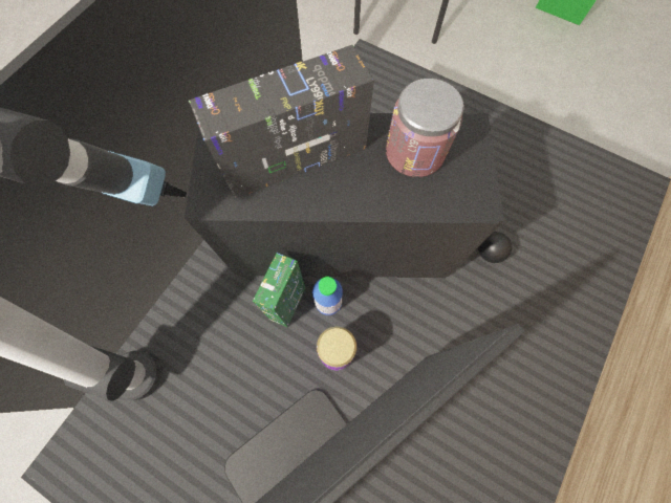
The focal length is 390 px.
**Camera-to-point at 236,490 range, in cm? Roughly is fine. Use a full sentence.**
Seen from the camera, the point at 236,490 lies at a depth of 67 centimeters.

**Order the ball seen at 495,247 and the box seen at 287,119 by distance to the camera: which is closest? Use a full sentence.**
Comparing how far the ball seen at 495,247 and the box seen at 287,119 are from the camera, the nearer is the box.

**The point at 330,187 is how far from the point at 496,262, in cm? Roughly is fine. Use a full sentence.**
The direct distance between the point at 496,262 and the point at 330,187 works out to 42 centimeters.

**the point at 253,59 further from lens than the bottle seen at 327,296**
yep

